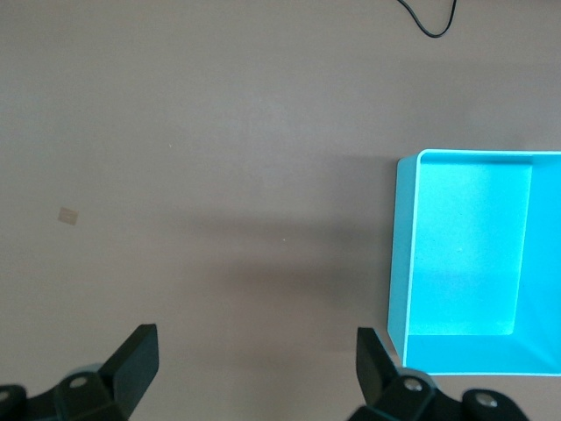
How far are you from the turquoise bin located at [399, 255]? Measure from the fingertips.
15.9in
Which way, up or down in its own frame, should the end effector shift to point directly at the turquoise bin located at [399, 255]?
down
